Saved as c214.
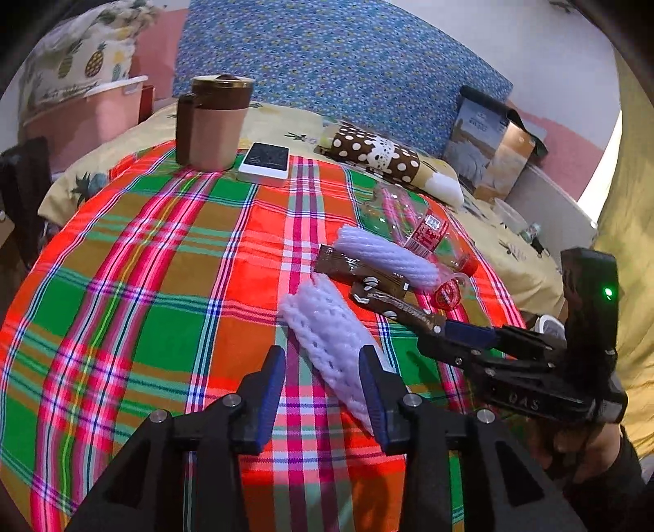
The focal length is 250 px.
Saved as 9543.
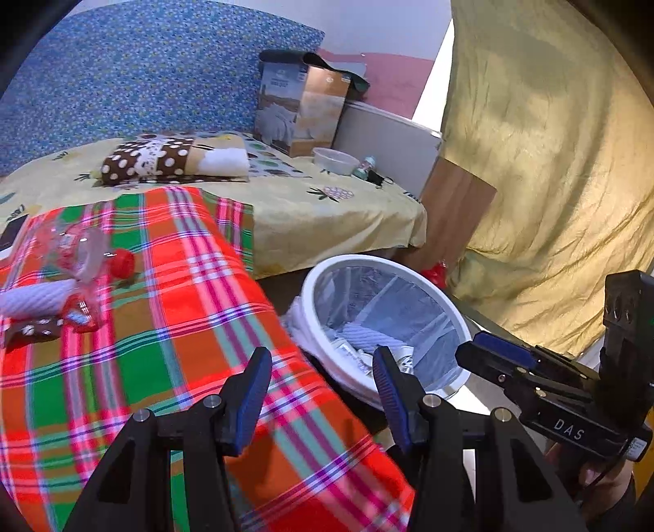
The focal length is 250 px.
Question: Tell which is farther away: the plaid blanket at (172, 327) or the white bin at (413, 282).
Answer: the white bin

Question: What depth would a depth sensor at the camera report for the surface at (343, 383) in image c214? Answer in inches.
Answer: about 5.5 inches

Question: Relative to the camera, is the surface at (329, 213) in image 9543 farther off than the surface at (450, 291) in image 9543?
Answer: no

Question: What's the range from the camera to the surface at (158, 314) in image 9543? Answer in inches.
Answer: about 7.7 inches

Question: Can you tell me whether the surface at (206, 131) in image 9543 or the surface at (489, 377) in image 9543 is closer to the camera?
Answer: the surface at (489, 377) in image 9543

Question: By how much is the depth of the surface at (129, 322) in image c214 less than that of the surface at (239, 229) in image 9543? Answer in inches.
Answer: 14.5 inches

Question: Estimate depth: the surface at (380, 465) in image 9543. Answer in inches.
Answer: about 6.2 inches

